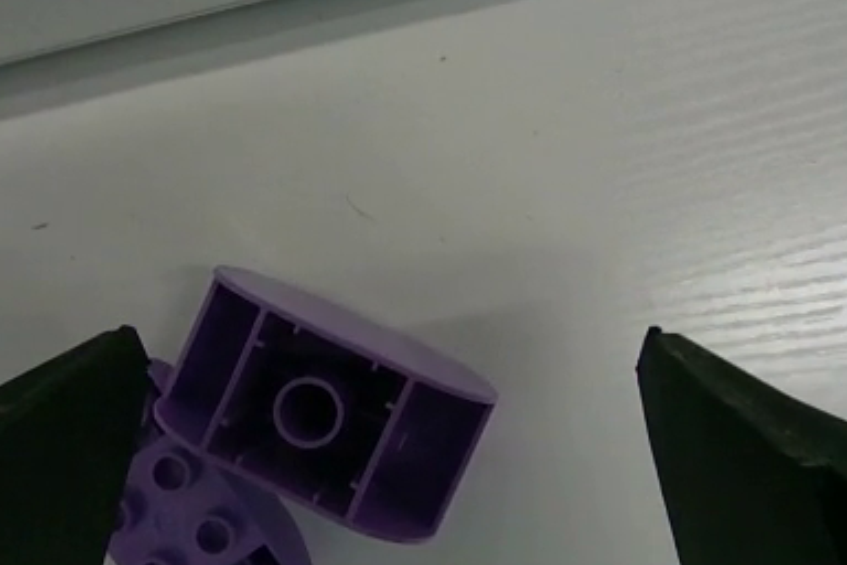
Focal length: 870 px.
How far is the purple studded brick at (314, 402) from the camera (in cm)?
17.4
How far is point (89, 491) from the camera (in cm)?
12.6
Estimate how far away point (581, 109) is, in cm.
19.5
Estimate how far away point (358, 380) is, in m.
0.173
